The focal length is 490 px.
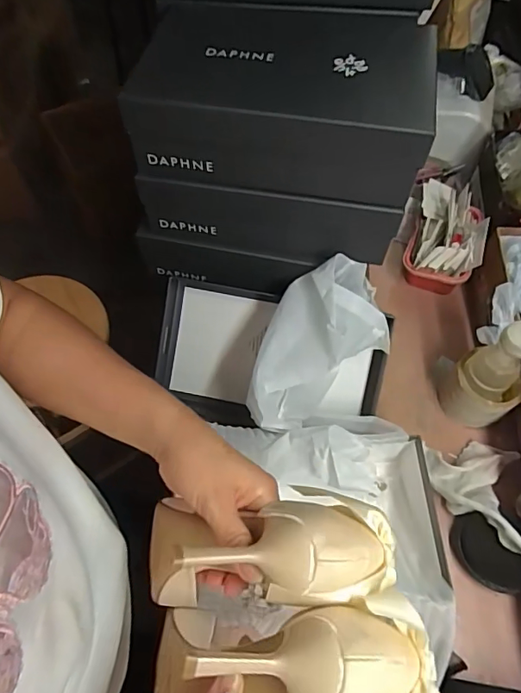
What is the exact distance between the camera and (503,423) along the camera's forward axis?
28.24 inches

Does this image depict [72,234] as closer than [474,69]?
No

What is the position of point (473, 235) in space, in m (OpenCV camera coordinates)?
(0.322, -0.169, 0.746)

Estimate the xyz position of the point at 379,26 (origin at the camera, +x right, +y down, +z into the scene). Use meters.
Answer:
(0.128, -0.348, 0.518)

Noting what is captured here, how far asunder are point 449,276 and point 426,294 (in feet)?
0.252

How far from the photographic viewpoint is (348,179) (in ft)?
1.603

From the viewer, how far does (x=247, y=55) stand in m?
0.481

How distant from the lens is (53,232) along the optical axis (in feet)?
5.125

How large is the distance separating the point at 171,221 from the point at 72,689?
46.9 cm

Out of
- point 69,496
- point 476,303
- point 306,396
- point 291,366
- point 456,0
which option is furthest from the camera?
point 456,0

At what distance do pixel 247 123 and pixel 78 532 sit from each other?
1.288 feet

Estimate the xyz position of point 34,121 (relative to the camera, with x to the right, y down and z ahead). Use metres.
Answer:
(-0.682, -0.677, 1.404)

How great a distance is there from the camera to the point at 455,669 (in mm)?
534

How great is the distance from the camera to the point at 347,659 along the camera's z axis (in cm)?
28.2

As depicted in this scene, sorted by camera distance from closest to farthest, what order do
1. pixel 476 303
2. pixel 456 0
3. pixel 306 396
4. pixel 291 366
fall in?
pixel 291 366, pixel 306 396, pixel 476 303, pixel 456 0

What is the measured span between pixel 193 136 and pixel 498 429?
1.900ft

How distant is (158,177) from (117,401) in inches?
10.77

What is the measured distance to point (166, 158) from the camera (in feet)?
1.663

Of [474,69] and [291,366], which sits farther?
[474,69]

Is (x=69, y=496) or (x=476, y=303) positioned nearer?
(x=69, y=496)

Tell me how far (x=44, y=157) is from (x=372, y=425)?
134.8 centimetres

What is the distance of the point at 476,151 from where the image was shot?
0.877m

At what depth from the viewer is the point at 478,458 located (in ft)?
2.168
